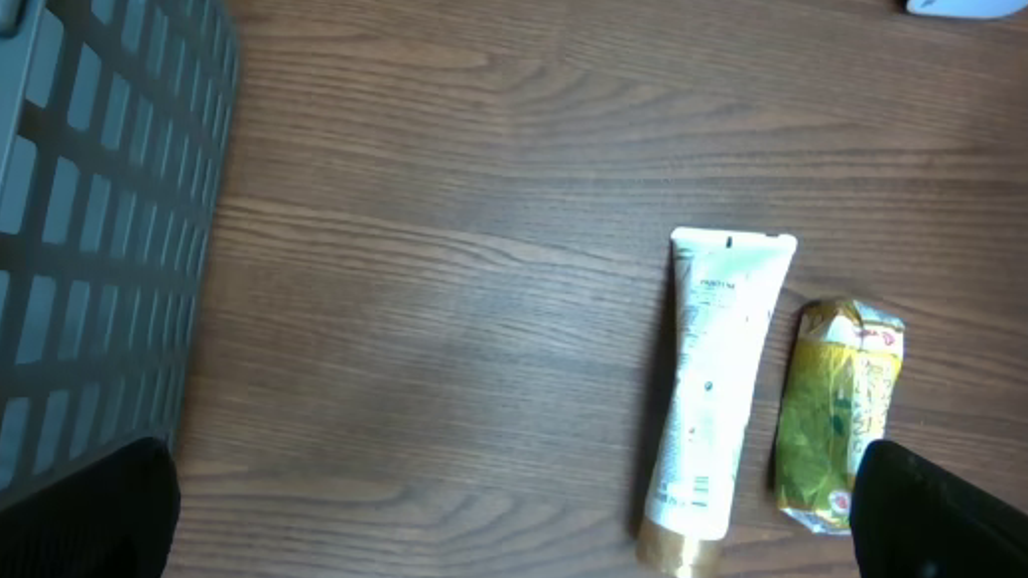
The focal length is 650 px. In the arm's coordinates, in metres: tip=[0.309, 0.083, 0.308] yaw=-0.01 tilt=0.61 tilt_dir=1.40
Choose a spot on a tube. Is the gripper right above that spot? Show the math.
Tube: pixel (729, 263)
Where the gripper would land: (445, 372)
Offset right in the picture ≈ 0.173 m
Offset up in the picture ≈ 0.069 m
Picture right, in the arm's axes = (cos(yaw), sin(yaw)) = (cos(-0.01), sin(-0.01)) = (1.000, -0.010)
Picture up, in the arm's axes = (-sin(yaw), cos(yaw)) = (0.010, 1.000)
Move = offset right × picture right + offset up × picture up = 0.173 × (1.000, -0.010) + 0.069 × (0.010, 1.000) = (0.174, 0.067) m
Goal = tip + move = (0.309, 0.083) + (0.174, 0.067) = (0.483, 0.150) m
Distance to move = √(0.174² + 0.067²) = 0.186 m
Lined up (within 0.02 m)? 0.186 ≥ 0.02, so no
